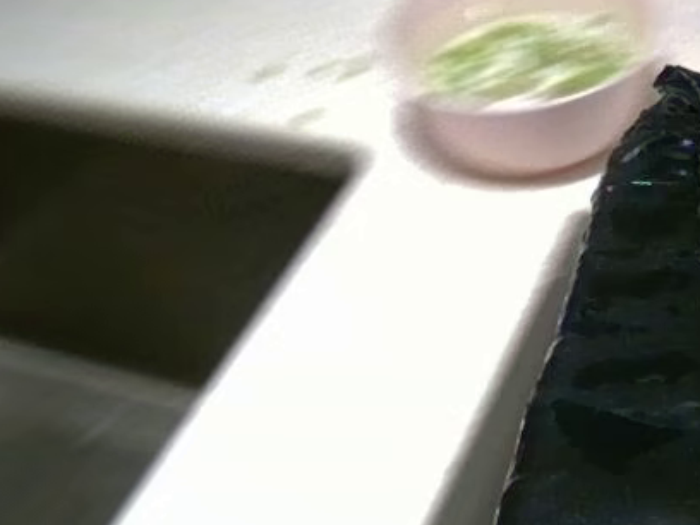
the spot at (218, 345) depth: 67.6 centimetres
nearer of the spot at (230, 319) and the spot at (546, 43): the spot at (546, 43)
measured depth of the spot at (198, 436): 41.0 centimetres
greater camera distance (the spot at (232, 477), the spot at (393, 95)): the spot at (393, 95)
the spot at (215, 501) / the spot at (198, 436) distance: 2.8 centimetres
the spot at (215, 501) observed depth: 39.0 centimetres
